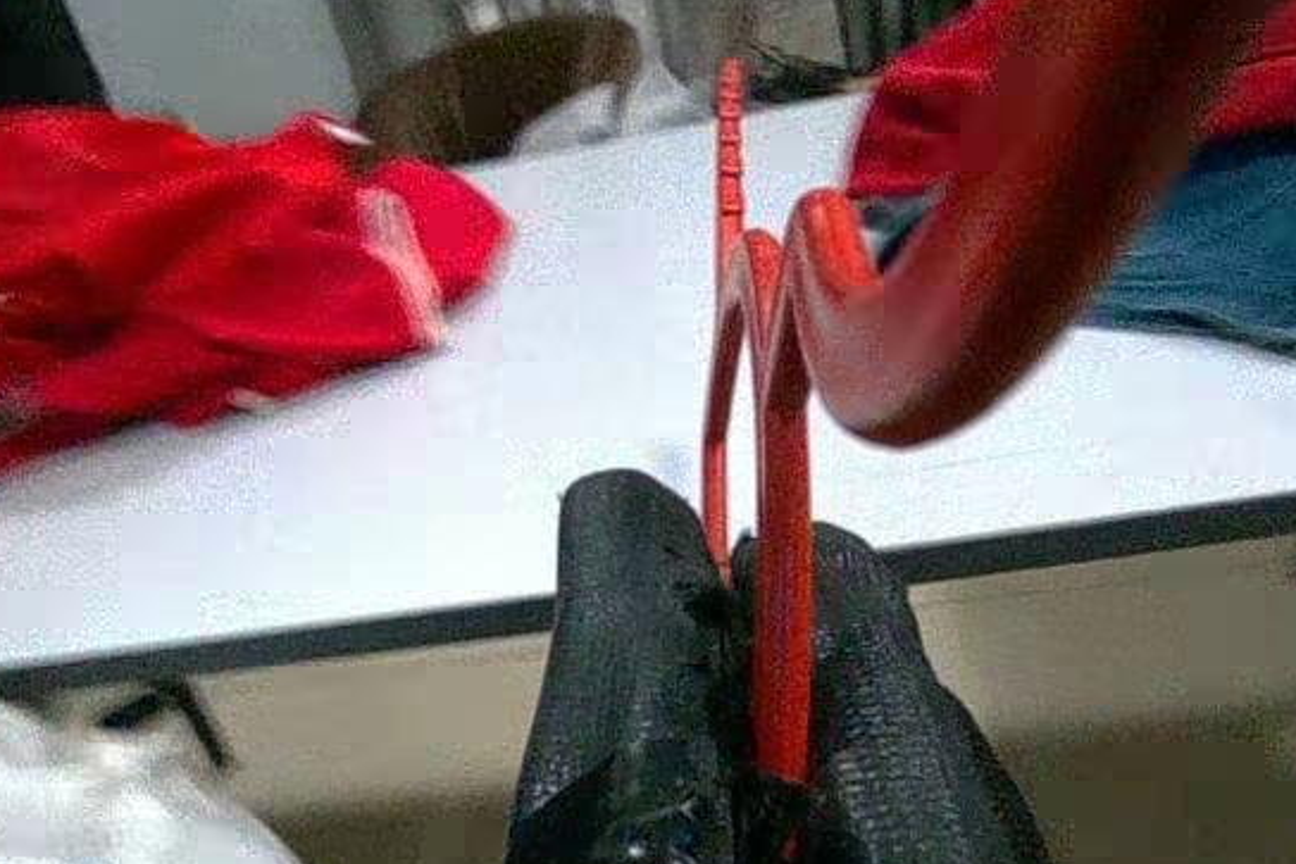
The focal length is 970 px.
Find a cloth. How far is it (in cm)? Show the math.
Pixel: (182, 279)
Endpoints: (127, 119), (214, 416)
Size in the image = √((214 - 127)² + (416 - 119)²) = 309 px
Physical size ≈ 16.0 cm
Distance = focal length · physical size / size in the image = 970 · 16.0 / 309 = 50.2 cm
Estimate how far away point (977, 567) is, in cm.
31.6
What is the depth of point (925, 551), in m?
0.315
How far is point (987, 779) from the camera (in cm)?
6.1
